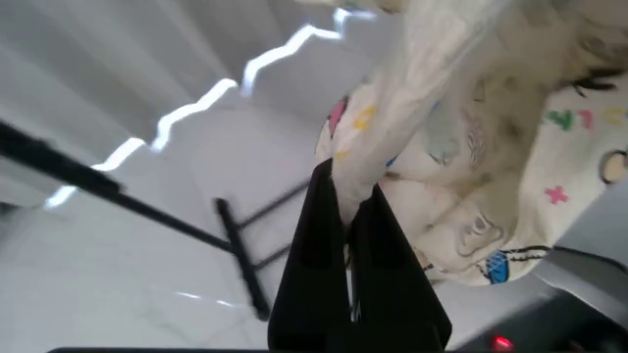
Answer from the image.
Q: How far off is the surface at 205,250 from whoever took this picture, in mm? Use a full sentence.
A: The depth of the surface at 205,250 is 987 millimeters.
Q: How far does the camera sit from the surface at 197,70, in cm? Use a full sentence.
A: The camera sees the surface at 197,70 at a depth of 116.8 centimeters.
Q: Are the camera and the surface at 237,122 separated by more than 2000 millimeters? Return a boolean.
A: False
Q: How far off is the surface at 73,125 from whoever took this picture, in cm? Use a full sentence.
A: From where the picture was taken, the surface at 73,125 is about 109.1 centimeters away.
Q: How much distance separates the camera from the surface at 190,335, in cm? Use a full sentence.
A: Relative to the camera, the surface at 190,335 sits at a depth of 88.0 centimeters.
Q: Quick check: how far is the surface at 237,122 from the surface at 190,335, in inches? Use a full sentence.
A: The direct distance between the surface at 237,122 and the surface at 190,335 works out to 28.3 inches.
